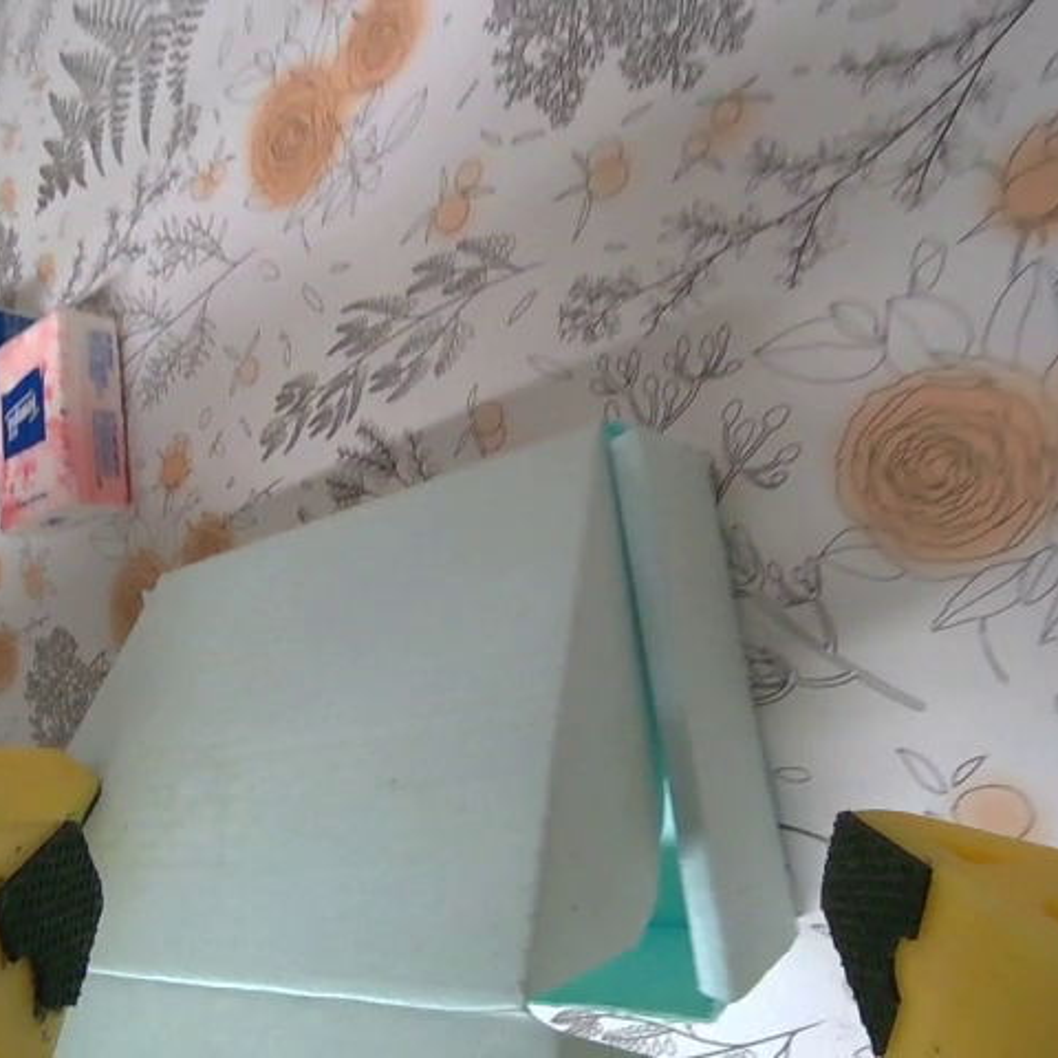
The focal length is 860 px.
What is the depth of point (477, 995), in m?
0.109
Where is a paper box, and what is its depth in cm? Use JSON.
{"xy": [389, 743], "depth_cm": 14.1}
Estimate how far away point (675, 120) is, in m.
0.201
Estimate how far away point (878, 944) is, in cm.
8.4
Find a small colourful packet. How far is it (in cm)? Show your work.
Position in the image: (60, 441)
Opposite edges: (52, 314), (65, 521)
Size in pixels = sqrt((65 - 52)**2 + (521 - 314)**2) = 207 px
Physical size ~ 7.6 cm
Distance from the camera = focal length * physical size / size in pixels = 860 * 7.6 / 207 = 31.6 cm
